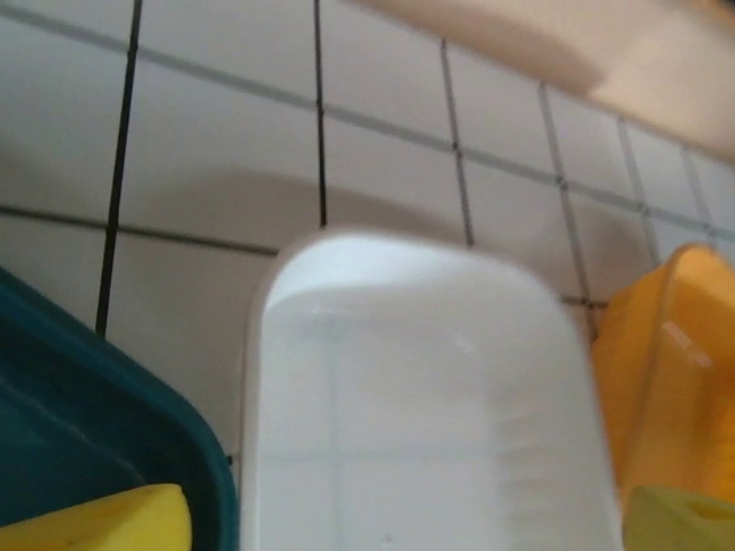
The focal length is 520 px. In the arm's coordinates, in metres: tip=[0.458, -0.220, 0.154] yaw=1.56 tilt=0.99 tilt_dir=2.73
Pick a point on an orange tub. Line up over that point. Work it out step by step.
Orange tub: pixel (706, 382)
Spot straight below the gripper: (267, 525)
Offset right in the picture: about 0.355 m
Offset up in the picture: about 0.113 m
Picture right, in the arm's axes = (cos(yaw), sin(yaw)) = (cos(1.56), sin(1.56)) = (0.011, 1.000)
Picture up, in the arm's axes = (-sin(yaw), cos(yaw)) = (-1.000, 0.011)
Move = offset right * picture right + offset up * picture up = 0.355 * (0.011, 1.000) + 0.113 * (-1.000, 0.011) = (-0.109, 0.356) m
New position = tip + move = (0.458, -0.220) + (-0.109, 0.356) = (0.349, 0.136) m
Length of the move = sqrt((-0.109)^2 + 0.356^2) = 0.372 m
Lined up to begin with (within 0.02 m)? 0.372 >= 0.02, so no
